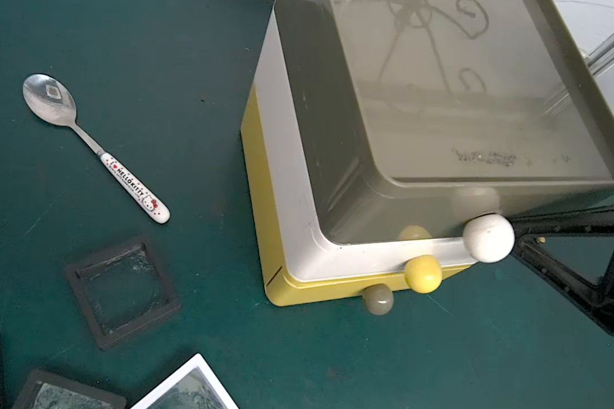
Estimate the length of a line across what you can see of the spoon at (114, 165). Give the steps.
Actual size ≈ 17.4 cm
Edges: (27, 78), (168, 218)
Size in the image = √((168 − 27)² + (218 − 78)²) = 199 px
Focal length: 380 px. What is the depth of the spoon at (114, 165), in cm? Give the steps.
Distance from the camera = focal length × actual size / size in the image = 380 × 17.4 / 199 = 33.2 cm
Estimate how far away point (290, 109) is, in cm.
27.3
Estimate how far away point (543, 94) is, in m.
0.24
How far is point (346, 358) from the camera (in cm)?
35.9
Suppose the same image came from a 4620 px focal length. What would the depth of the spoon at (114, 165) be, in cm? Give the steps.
Distance from the camera = focal length × actual size / size in the image = 4620 × 17.4 / 199 = 404.0 cm
